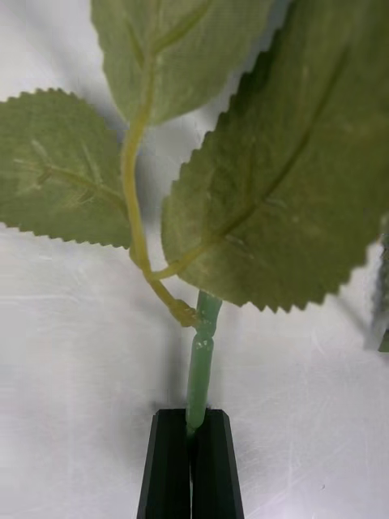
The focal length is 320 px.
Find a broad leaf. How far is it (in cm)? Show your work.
Pixel: (83, 166)
Edges: (64, 93), (64, 239)
Size in the image = 239 - 93 = 146 px
Real size: about 3.5 cm
Depth = focal length * real size / size in the image = 320 * 3.5 / 146 = 7.7 cm
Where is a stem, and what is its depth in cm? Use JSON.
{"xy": [208, 309], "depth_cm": 9.5}
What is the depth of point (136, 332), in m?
0.10
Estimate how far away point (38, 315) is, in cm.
9.6
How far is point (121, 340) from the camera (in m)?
0.10
